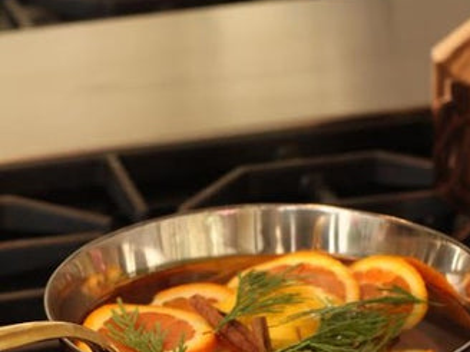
* **distance camera to the orange slice at pixel (152, 321):** 1.4 metres.
